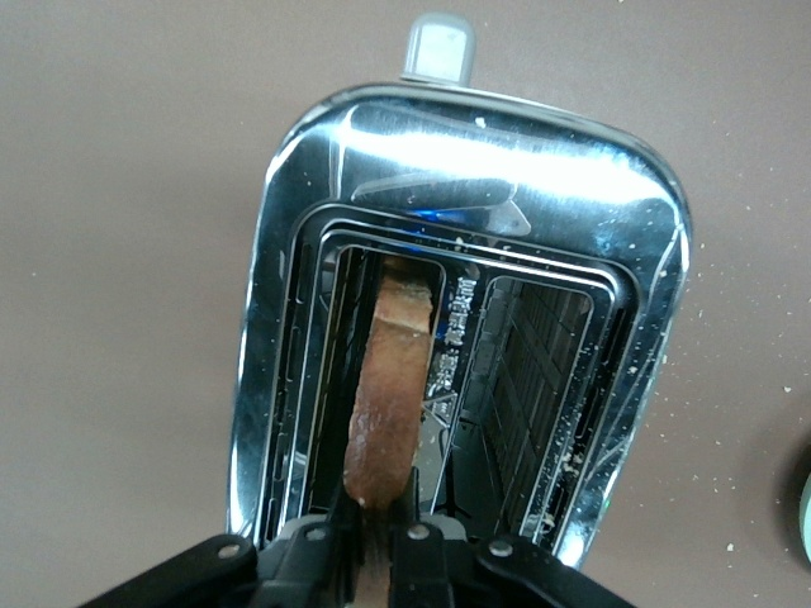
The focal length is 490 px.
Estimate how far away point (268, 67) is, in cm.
31.7
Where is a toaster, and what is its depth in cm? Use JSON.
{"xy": [635, 253], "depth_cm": 16.0}
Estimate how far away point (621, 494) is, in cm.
39.8
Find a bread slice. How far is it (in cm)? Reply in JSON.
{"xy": [389, 393], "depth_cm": 13.9}
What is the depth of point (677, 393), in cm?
37.1
